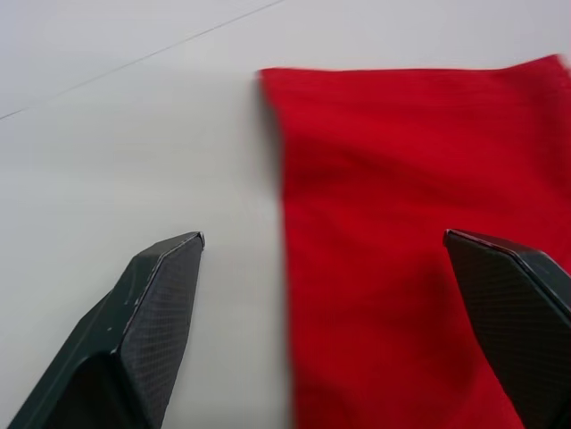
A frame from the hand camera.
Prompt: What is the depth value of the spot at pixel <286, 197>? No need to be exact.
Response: 0.11 m

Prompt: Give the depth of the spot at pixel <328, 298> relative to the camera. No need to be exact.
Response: 0.09 m

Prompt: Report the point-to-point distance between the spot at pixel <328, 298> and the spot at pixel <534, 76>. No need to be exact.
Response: 0.13 m

